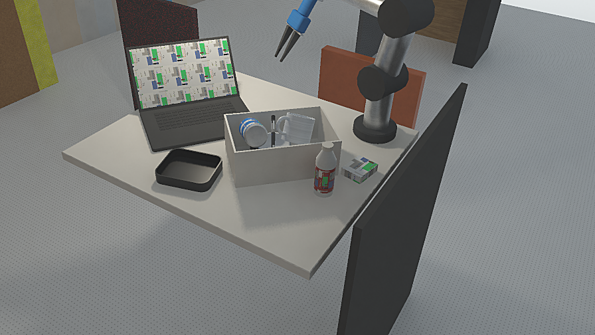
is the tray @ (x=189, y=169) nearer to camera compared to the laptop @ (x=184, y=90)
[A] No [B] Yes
B
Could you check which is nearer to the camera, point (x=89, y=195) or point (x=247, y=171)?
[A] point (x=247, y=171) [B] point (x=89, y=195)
A
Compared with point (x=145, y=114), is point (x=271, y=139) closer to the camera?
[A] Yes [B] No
A
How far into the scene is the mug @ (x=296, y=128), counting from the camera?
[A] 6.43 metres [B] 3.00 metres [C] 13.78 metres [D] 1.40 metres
D
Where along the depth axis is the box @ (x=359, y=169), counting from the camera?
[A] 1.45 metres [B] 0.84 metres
A
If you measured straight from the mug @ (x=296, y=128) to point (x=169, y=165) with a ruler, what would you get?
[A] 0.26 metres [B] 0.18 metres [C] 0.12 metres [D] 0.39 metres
D
